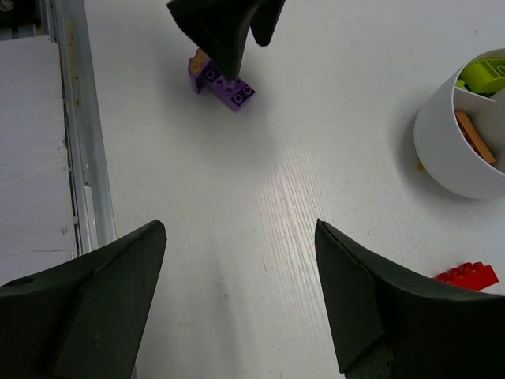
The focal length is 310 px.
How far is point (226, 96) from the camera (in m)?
0.375
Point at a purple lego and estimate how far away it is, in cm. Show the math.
Position in the image: (235, 94)
Opposite edges: (188, 63), (244, 104)
Size in the image = sqrt((244 - 188)^2 + (104 - 63)^2) = 69 px
Actual size: about 8.2 cm
Distance = focal length * actual size / size in the image = 310 * 8.2 / 69 = 36.8 cm
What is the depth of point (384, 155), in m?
0.384
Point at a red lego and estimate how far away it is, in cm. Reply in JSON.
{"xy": [477, 275], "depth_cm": 32.3}
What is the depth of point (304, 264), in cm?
34.8
